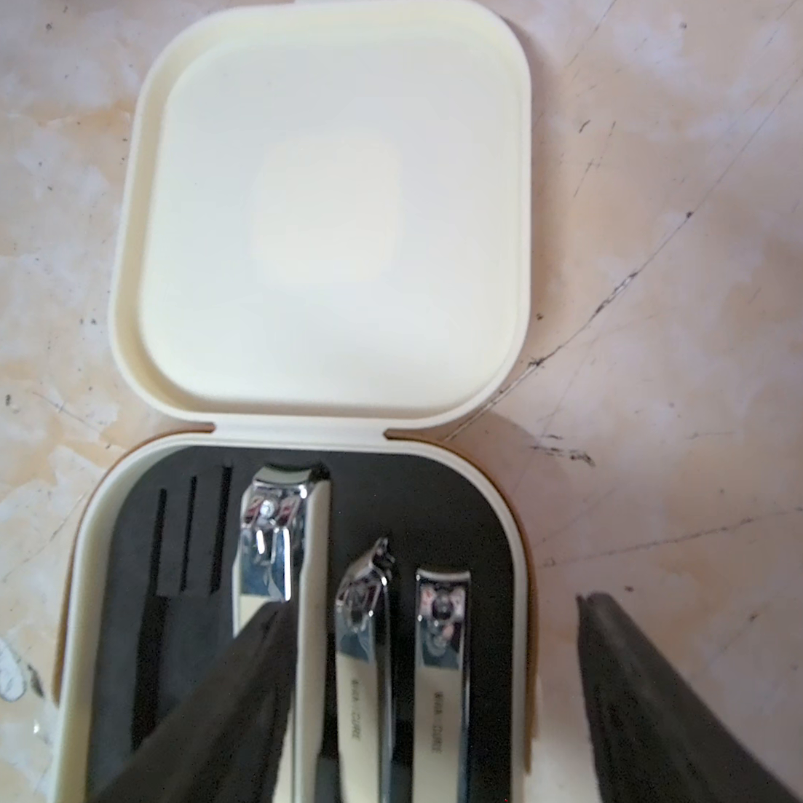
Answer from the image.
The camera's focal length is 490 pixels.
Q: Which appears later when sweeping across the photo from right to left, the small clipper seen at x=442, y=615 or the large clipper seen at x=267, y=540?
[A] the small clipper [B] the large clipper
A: B
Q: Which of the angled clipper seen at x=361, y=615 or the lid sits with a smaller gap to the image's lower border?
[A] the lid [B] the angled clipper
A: B
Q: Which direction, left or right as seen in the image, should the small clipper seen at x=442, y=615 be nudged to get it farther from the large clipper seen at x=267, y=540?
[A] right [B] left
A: A
